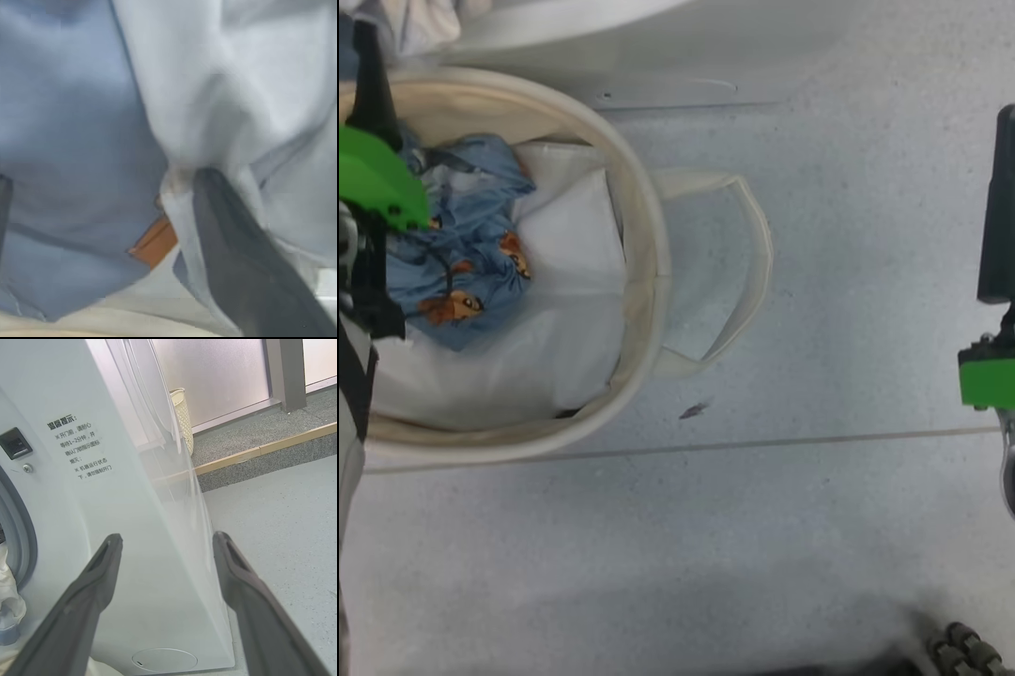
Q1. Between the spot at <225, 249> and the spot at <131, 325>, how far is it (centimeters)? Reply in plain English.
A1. The 3D distance between the spot at <131, 325> and the spot at <225, 249> comes to 13 centimeters.

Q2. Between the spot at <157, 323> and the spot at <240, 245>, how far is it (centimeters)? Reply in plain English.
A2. The 3D distance between the spot at <240, 245> and the spot at <157, 323> comes to 13 centimeters.

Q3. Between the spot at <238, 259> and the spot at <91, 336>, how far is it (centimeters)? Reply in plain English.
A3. The 3D distance between the spot at <91, 336> and the spot at <238, 259> comes to 14 centimeters.

